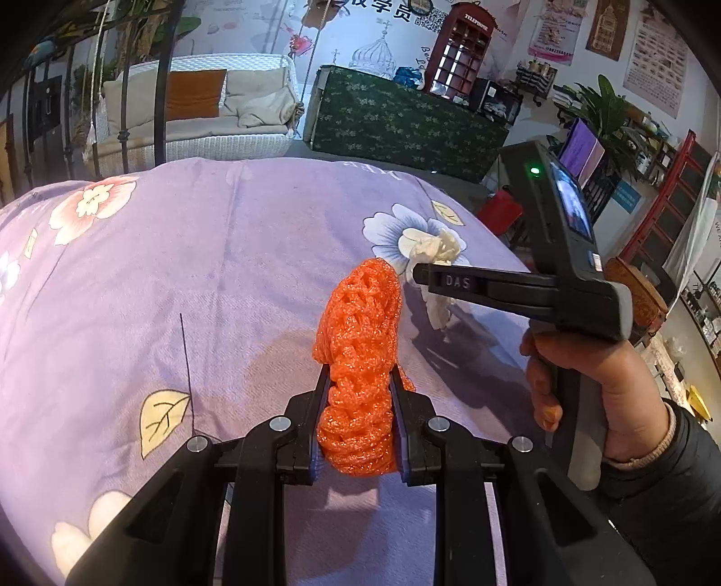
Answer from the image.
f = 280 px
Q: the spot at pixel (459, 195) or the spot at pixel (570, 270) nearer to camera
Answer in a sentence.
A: Between the spot at pixel (459, 195) and the spot at pixel (570, 270), the one that comes first in depth is the spot at pixel (570, 270).
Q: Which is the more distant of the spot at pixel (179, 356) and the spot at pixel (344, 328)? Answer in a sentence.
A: Of the spot at pixel (179, 356) and the spot at pixel (344, 328), the more distant from the viewpoint is the spot at pixel (179, 356).
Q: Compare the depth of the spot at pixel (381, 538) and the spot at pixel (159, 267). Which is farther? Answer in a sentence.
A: Between the spot at pixel (159, 267) and the spot at pixel (381, 538), the one that lies farther from the camera is the spot at pixel (159, 267).
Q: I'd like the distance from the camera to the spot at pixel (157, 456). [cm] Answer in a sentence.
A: The z-distance from the camera to the spot at pixel (157, 456) is 12.0 cm.
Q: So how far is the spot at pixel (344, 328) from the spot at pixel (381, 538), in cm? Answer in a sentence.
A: distance from the spot at pixel (344, 328) to the spot at pixel (381, 538) is roughly 13.3 cm
